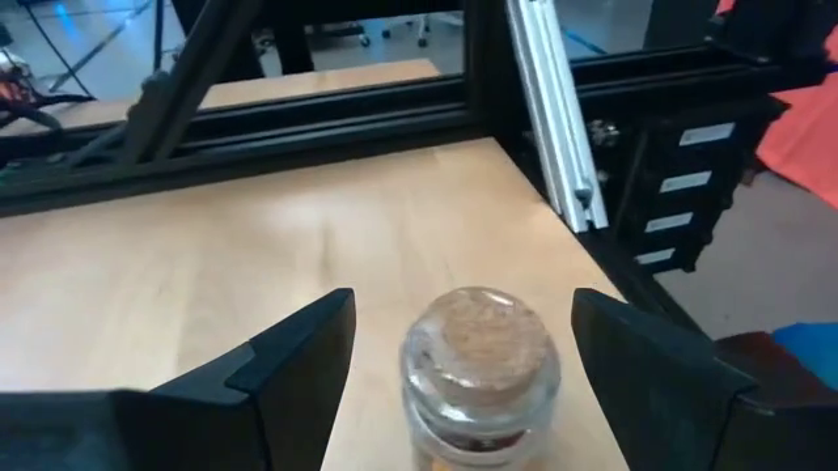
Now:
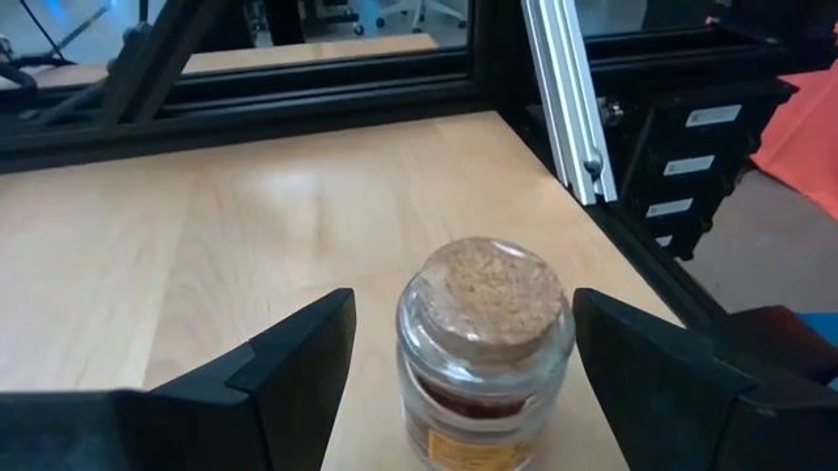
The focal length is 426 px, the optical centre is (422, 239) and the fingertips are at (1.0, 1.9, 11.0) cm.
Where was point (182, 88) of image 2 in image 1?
[198, 124]
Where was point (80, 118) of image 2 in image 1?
[103, 159]
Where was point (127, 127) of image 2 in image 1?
[146, 166]
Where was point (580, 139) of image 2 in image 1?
[570, 165]
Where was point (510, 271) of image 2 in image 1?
[500, 319]
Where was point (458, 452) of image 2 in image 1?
out of view
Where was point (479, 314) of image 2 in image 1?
[472, 363]
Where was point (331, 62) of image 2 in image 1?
[336, 93]
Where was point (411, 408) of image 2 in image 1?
[418, 444]
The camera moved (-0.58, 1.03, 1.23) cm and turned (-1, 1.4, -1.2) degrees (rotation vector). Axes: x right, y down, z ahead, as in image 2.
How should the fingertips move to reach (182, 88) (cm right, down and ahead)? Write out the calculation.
In image 1: (198, 124)
Lens distortion: small
With the camera's turn undone = (198, 124) rotated by (1, -1.4, 1.2) degrees = (186, 110)
Disparity in y = 110 - 88 = 22 px
Pixels from centre = 110 - 239 = -129 px
Depth = (focal length * move down - pixels from centre * move ahead) / disparity = (426 * 1.03 - (-129) * 1.23) / 22 = (438.78 - (-158.67)) / 22 = 597.45 / 22 = 27.2 cm
Right of the camera: about -15.5 cm
Down from the camera: about -9.8 cm
Offset = (right, down, depth) - fingertips = (-15.5, -9.8, 27.2) - (1.0, 1.9, 11.0) = (-16.5, -11.7, 16.2) cm
Between the fingers? no
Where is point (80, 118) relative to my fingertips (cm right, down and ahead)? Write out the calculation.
In image 1: (103, 159)
Lens distortion: small
With the camera's turn undone = (103, 159) rotated by (1, -1.4, 1.2) degrees = (87, 143)
Disparity in y = 143 - 118 = 25 px
Pixels from centre = 143 - 239 = -96 px
Depth = (focal length * move down - pixels from centre * move ahead) / disparity = (426 * 1.03 - (-96) * 1.23) / 25 = (438.78 - (-118.08)) / 25 = 556.86 / 25 = 22.3 cm
Right of the camera: about -18.2 cm
Down from the camera: about -6.4 cm
Offset = (right, down, depth) - fingertips = (-18.2, -6.4, 22.3) - (1.0, 1.9, 11.0) = (-19.2, -8.3, 11.3) cm
Between the fingers? no
